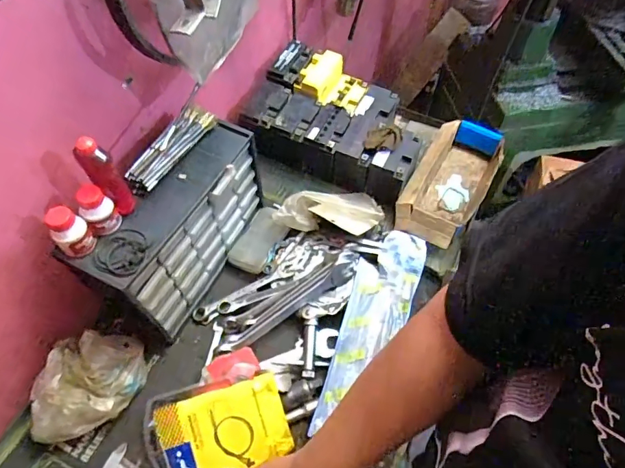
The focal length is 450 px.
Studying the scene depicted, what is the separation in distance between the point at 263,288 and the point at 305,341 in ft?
0.375

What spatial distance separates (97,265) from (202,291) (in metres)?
0.213

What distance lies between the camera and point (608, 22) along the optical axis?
1118mm

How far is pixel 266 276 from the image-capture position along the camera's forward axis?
76.6 centimetres

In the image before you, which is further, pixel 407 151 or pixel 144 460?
pixel 407 151

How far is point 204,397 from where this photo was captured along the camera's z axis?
0.632 metres

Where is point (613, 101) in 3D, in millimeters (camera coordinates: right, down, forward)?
(828, -364, 1185)

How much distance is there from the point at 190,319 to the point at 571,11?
1.182 metres

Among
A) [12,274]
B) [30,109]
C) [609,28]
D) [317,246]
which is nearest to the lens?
[30,109]

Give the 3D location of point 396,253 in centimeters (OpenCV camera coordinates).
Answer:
(14.6, 3.1, 76.8)

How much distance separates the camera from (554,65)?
120.8 centimetres

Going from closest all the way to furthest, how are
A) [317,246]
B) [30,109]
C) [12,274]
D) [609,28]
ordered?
[30,109] → [12,274] → [317,246] → [609,28]

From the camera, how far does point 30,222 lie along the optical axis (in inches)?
22.95

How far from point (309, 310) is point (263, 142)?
1.161 feet

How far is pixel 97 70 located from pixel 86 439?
507 millimetres

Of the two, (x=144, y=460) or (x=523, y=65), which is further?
(x=523, y=65)

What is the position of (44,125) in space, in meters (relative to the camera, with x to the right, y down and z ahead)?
(-0.324, -0.133, 0.554)

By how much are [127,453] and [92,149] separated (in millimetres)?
421

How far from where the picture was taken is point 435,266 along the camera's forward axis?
0.793m

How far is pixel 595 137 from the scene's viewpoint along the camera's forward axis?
4.400 ft

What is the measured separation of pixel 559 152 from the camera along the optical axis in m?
1.399

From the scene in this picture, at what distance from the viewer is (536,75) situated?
48.38 inches

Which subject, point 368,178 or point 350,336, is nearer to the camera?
point 350,336
